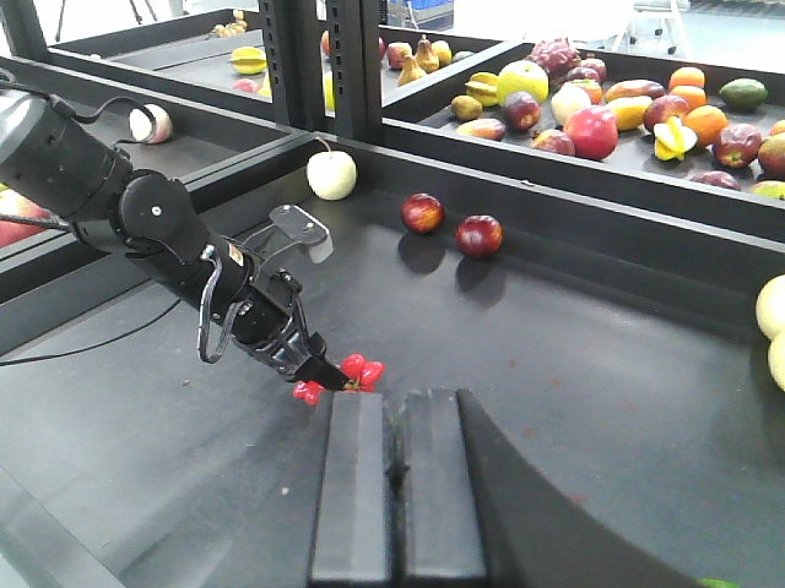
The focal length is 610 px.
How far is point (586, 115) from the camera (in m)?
1.056
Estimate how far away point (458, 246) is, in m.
0.862
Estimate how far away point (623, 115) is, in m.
1.193
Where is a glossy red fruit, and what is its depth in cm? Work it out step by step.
Location: (478, 235)
Edge pixels: (456, 236), (502, 236)
Size in the image = 502 - 456 = 46 px
Actual size ≈ 6.0 cm
Depth = focal length × actual size / size in the image = 610 × 6.0 / 46 = 79.6 cm
